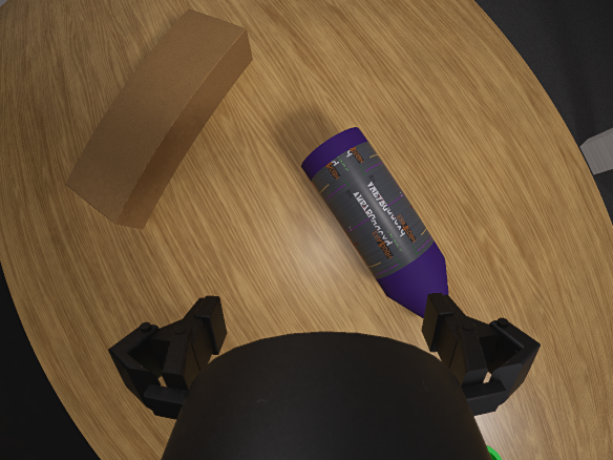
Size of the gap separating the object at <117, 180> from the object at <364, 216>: 107 mm
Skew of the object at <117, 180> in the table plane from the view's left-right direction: 61 deg
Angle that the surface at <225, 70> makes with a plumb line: 0 deg
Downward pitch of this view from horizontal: 85 deg
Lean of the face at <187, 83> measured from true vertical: 90 deg
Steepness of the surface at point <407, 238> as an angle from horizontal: 5 deg
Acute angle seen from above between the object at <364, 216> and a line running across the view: 57 deg
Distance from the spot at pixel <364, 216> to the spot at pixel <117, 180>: 202 mm
